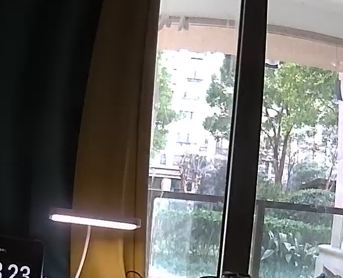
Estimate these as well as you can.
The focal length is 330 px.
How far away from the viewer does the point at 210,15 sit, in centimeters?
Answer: Roughly 97.0 centimeters
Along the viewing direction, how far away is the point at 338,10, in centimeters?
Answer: Roughly 92.9 centimeters
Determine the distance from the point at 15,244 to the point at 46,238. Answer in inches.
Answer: Roughly 3.0 inches
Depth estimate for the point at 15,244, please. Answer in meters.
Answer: Roughly 0.670 meters
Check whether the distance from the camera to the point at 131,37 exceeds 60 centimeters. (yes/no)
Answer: Yes
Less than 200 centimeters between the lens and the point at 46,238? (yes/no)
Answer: Yes
